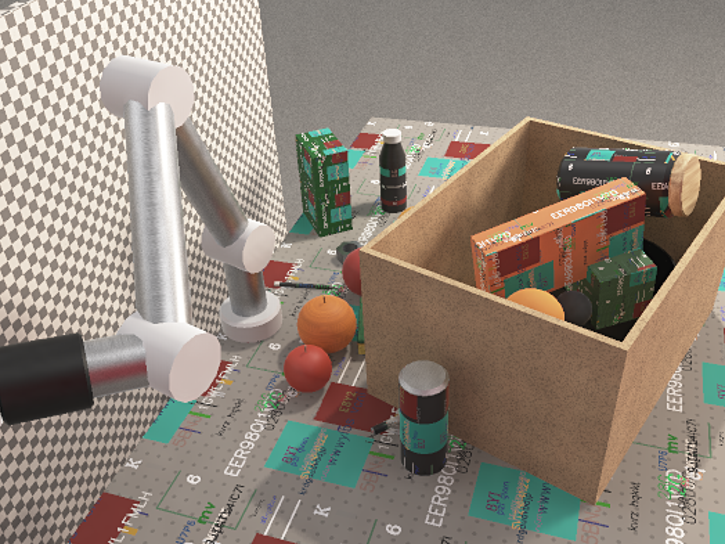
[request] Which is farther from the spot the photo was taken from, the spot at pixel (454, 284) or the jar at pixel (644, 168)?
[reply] The jar at pixel (644, 168)
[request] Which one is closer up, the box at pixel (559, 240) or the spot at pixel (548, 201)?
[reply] The box at pixel (559, 240)
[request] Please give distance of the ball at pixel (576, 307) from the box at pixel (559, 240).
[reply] Approx. 8.0 centimetres
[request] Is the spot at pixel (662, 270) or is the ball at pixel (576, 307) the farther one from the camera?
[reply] The spot at pixel (662, 270)
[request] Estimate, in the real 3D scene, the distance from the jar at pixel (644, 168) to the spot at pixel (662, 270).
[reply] Approx. 18.5 centimetres
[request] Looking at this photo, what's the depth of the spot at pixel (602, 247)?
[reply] Approx. 86.8 centimetres
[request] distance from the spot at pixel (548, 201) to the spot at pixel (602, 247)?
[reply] Approx. 27.5 centimetres
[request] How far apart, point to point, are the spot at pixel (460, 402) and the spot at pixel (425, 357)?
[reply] Approx. 6.4 centimetres
